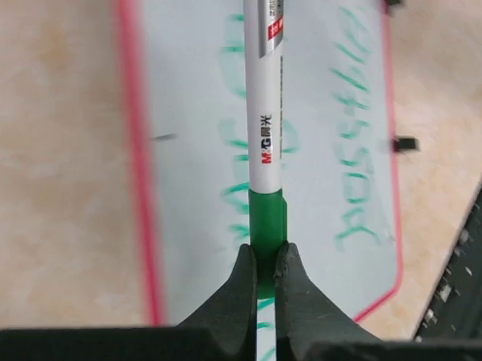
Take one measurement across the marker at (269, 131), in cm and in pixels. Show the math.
Real size ≈ 1.0 cm
Endpoints: (247, 131), (282, 131)
Apparent size = 282 − 247 = 35 px
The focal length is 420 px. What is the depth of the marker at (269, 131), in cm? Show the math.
Depth = focal length × real size / apparent size = 420 × 1.0 / 35 = 12.0 cm
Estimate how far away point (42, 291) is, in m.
0.394
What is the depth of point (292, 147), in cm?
27.1
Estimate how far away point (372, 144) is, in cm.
37.1
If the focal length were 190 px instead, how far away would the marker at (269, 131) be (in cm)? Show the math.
Depth = focal length × real size / apparent size = 190 × 1.0 / 35 = 5.4 cm
